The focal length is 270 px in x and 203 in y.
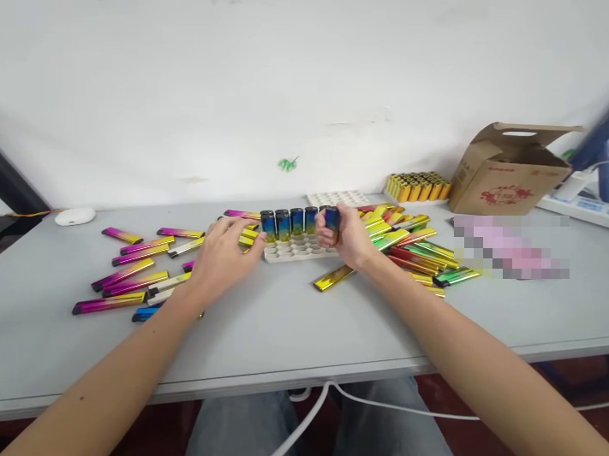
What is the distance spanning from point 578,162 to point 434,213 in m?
0.401

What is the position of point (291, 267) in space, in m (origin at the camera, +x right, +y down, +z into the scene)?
(-0.020, 0.074, 0.419)

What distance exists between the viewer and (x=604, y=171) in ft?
1.823

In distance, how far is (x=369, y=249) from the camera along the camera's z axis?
0.332m

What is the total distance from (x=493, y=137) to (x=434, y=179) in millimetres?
133

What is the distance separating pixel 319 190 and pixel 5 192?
1.947ft

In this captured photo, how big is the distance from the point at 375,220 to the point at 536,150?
0.333 metres

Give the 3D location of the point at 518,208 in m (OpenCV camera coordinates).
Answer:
(0.398, -0.052, 0.523)

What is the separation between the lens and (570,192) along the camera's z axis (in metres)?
0.548

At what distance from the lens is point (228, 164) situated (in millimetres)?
526

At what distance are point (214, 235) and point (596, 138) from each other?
78.0 cm

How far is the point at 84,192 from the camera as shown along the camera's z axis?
52.6 cm

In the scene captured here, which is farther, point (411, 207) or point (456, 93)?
point (411, 207)

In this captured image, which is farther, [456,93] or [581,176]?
[581,176]

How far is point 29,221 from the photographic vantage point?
521 millimetres

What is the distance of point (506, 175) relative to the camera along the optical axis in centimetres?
45.7

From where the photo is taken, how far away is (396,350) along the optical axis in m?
0.329

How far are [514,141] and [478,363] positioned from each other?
46.4cm

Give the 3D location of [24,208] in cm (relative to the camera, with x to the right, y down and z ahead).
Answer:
(-54.6, -5.1, 50.8)

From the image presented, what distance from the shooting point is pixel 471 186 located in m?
0.498
